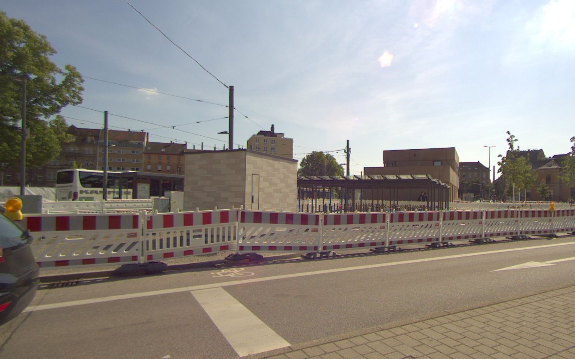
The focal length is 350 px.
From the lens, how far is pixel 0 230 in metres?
3.37

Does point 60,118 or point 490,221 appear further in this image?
point 60,118

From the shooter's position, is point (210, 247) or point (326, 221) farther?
point (326, 221)

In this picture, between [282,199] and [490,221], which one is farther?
[490,221]

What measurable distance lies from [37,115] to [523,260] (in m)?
54.5

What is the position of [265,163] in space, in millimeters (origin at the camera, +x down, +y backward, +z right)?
(-565, -12789, -766)

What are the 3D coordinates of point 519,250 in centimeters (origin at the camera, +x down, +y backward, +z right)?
(180, -867, 607)

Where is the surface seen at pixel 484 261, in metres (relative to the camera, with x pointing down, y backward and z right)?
(1.72, -7.29, 4.31)

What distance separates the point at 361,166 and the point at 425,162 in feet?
22.6

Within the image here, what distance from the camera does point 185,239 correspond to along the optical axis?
12227 mm

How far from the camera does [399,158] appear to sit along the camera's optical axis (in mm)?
45796

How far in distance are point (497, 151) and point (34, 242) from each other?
26090 mm

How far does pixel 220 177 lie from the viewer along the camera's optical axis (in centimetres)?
1200

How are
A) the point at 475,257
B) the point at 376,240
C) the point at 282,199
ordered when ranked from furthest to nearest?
the point at 282,199 → the point at 376,240 → the point at 475,257

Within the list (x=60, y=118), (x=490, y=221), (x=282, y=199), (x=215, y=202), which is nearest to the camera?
(x=215, y=202)

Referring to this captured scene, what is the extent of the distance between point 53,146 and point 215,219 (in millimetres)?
43164

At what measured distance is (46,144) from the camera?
41.5 metres

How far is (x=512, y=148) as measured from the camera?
23027 mm

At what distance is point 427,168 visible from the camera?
35534 mm

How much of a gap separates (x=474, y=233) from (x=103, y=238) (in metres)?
12.4

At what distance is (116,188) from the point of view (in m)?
29.2

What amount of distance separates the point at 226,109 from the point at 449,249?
13.7 meters

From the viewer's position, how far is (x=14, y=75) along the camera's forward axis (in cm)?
1069
